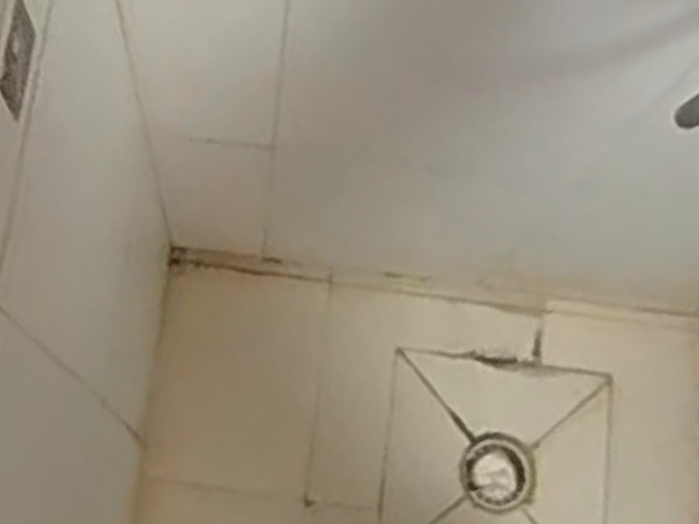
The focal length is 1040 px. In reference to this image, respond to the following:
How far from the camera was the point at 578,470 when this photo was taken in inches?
55.60

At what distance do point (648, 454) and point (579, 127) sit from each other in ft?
1.476

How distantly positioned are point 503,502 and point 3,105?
3.481 ft

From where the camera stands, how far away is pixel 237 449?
4.411ft

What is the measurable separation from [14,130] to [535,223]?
991 millimetres

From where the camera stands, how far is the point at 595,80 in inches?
51.11

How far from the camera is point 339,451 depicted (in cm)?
137.9

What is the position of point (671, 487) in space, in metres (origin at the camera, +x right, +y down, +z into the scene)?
(0.425, 0.298, 1.408)

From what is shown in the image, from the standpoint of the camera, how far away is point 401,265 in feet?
4.695

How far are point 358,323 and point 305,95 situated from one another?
1.075ft

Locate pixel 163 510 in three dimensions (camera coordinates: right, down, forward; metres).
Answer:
(-0.238, 0.319, 1.313)

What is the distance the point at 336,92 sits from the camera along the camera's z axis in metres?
1.285

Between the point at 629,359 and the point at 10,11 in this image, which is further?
the point at 629,359

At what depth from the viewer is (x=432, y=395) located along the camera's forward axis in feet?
4.655

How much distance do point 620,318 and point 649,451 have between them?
180mm

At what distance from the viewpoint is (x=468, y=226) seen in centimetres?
141.2

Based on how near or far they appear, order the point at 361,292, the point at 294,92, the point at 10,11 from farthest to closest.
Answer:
the point at 361,292, the point at 294,92, the point at 10,11

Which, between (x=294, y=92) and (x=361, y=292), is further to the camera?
(x=361, y=292)

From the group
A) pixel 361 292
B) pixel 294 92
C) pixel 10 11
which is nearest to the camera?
pixel 10 11

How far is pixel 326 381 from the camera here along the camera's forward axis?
1395mm

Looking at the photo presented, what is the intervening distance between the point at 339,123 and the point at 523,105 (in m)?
0.232

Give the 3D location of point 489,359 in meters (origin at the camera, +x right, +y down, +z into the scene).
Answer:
(0.191, 0.134, 1.444)

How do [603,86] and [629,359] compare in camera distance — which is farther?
[629,359]
